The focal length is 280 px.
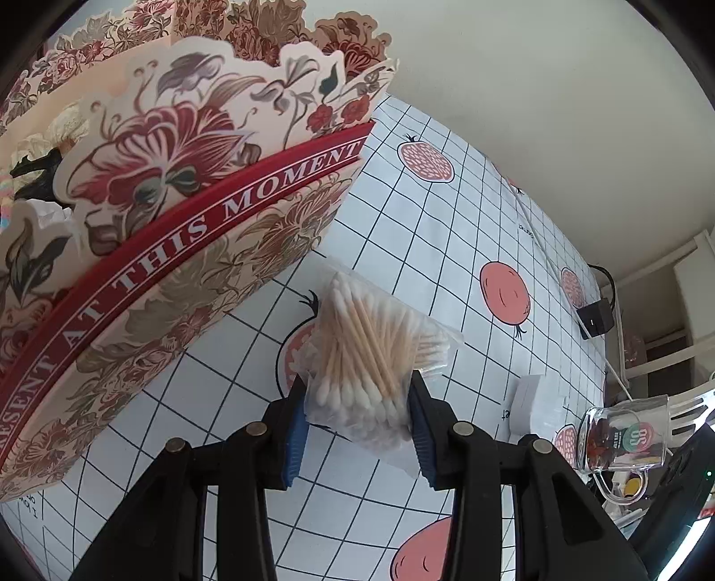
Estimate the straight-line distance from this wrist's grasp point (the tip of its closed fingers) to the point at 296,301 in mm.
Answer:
52

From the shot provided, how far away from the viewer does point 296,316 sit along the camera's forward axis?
14.3cm

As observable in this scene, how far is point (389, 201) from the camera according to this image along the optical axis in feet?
0.64

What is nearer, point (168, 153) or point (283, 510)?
point (168, 153)

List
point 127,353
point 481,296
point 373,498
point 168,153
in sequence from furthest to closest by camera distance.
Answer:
1. point 481,296
2. point 373,498
3. point 127,353
4. point 168,153

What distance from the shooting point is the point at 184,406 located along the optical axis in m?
0.11

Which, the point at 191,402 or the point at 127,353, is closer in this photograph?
the point at 127,353

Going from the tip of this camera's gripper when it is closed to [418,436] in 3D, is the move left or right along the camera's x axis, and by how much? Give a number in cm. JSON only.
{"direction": "right", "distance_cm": 2.2}

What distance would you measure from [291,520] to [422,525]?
0.267ft

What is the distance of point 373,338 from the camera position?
0.380 feet

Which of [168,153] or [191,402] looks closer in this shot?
[168,153]

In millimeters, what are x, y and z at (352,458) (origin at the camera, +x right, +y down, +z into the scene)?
(-2, 80, 128)

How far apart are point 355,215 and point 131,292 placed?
15.2cm

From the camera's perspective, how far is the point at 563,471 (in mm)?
49

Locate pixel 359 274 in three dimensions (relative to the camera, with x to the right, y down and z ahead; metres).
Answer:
(0.002, -0.020, 0.165)

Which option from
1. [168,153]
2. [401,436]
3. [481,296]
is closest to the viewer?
[168,153]

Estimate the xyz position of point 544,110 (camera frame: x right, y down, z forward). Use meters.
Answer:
(0.259, -0.271, 0.235)

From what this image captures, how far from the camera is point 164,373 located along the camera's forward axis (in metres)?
0.11

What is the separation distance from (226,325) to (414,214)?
0.15m

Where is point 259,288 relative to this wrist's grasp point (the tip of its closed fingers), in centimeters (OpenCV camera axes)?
(-5.1, -4.4, 0.7)

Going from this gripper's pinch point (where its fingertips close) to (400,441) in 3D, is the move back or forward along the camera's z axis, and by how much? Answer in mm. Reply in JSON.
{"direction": "back", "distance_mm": 26}

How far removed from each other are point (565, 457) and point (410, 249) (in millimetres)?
266

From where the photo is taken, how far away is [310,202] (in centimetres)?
9.5

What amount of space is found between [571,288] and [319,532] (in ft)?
1.26

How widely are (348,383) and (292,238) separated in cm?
6.5

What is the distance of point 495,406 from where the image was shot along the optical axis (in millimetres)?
173

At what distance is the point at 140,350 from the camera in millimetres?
70
